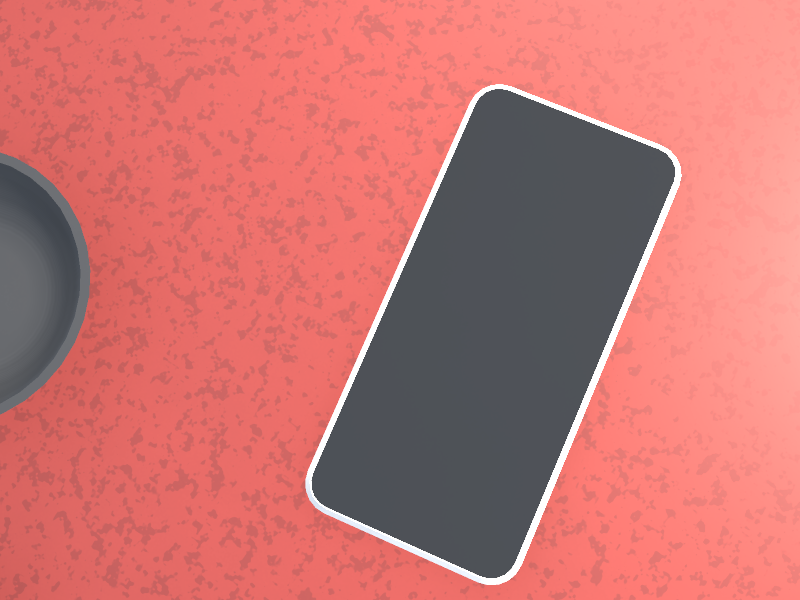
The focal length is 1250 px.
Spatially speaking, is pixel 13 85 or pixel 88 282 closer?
pixel 88 282

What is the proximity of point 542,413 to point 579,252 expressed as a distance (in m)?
0.050

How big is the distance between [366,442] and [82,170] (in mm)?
129

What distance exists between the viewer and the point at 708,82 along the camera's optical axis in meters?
0.395

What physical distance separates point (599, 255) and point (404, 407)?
7.5 cm

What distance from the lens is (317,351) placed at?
1.281 ft

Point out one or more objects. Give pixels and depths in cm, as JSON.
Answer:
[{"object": "phone", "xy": [493, 333], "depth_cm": 37.9}]

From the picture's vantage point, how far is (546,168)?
38.6cm

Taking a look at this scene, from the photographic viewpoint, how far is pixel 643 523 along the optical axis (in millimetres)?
375

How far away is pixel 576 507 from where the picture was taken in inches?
14.84

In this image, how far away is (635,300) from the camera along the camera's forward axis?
1.265 ft

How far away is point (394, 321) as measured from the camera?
38.2 cm

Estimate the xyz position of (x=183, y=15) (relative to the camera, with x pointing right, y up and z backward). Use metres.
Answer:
(-0.071, 0.094, -0.411)

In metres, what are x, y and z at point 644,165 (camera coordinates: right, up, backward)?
(0.075, 0.041, -0.384)

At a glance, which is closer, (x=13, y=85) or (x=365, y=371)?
(x=365, y=371)

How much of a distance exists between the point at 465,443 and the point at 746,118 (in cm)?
13.5

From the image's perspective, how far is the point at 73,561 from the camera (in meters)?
0.386

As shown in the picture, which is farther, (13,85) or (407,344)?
(13,85)
